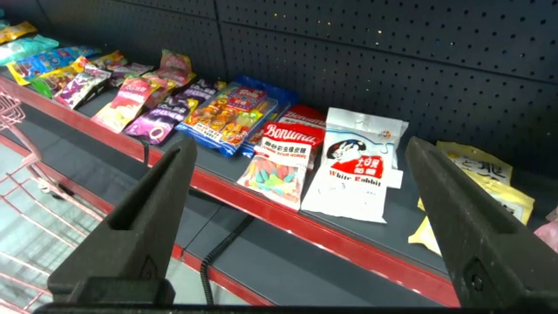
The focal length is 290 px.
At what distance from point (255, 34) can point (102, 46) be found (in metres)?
0.666

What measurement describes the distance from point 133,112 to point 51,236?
735 mm

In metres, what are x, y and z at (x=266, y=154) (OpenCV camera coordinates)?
(-0.024, -0.006, 0.548)

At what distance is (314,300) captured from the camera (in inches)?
30.67

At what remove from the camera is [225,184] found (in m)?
0.542

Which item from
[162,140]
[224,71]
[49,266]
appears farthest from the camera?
[49,266]

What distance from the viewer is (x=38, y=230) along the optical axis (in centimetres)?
106.8

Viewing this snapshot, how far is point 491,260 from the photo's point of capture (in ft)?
0.245

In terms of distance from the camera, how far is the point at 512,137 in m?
0.531

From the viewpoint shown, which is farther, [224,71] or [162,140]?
[224,71]

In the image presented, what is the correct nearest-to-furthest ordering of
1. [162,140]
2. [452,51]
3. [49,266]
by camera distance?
[452,51], [162,140], [49,266]

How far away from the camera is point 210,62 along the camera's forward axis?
2.561ft

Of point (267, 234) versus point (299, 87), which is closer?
point (299, 87)

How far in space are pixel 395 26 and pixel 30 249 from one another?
4.375ft

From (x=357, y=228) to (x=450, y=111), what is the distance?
0.304 m

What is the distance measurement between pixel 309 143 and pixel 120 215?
46.2 centimetres

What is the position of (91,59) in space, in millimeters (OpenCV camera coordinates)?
(-620, -325, 934)

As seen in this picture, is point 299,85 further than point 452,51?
Yes

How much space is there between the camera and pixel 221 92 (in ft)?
2.265

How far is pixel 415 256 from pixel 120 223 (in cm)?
44.7

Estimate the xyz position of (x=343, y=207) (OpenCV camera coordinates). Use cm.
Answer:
(10.7, 8.2, 47.8)

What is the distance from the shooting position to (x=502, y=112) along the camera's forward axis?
0.511 meters

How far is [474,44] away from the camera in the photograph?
462mm
